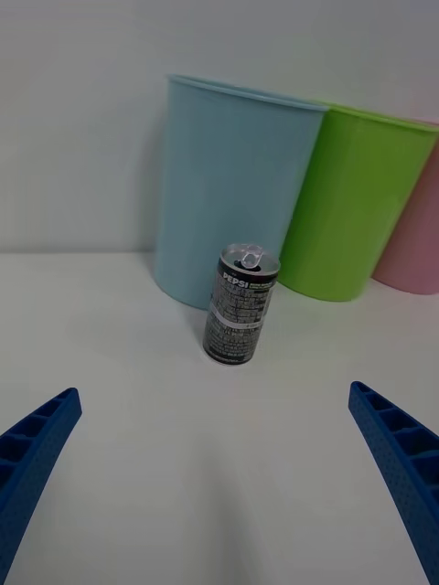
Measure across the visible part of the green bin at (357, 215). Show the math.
Actual size: about 22.2 cm
Edges: (325, 300), (384, 117)
Apparent size = sqrt((384 - 325)^2 + (300 - 117)^2) = 192 px
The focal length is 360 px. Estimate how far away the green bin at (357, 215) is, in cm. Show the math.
Distance = focal length * actual size / apparent size = 360 * 22.2 / 192 = 41.6 cm
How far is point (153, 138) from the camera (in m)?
0.429
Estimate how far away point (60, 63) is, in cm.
36.1
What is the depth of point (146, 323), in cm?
37.4
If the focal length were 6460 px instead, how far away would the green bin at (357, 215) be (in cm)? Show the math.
Distance = focal length * actual size / apparent size = 6460 * 22.2 / 192 = 746.9 cm
